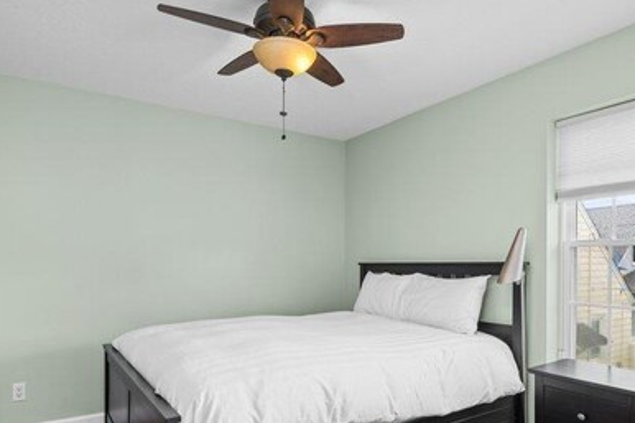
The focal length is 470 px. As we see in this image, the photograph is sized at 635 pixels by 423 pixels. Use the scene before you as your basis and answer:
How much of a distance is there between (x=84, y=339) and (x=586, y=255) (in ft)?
11.6

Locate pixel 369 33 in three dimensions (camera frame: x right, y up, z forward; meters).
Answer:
(0.24, 0.79, 2.20)

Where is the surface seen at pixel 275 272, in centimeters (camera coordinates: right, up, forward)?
(-39, -60, 443)

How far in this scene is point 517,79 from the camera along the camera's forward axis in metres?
3.21

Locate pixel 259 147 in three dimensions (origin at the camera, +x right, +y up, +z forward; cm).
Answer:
(-53, 57, 446)

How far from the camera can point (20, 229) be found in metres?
3.37

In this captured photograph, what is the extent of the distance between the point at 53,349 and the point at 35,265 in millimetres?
615

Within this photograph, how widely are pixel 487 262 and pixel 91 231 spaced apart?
116 inches

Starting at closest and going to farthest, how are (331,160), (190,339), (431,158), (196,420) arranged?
(196,420), (190,339), (431,158), (331,160)

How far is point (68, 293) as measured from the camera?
136 inches

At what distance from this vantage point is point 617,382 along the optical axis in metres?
2.13

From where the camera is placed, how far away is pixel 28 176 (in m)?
3.44

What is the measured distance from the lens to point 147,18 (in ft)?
8.76

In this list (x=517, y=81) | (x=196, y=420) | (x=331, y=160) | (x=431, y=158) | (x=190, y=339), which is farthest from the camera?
(x=331, y=160)

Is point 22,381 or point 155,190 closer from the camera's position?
point 22,381

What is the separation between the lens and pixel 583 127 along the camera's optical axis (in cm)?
286

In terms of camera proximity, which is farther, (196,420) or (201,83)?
(201,83)

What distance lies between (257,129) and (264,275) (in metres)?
1.36

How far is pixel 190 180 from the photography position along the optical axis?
13.3 ft

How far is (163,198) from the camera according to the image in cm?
393

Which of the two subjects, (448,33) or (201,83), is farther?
(201,83)

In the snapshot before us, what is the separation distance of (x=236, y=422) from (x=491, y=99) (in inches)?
109

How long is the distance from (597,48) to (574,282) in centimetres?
139
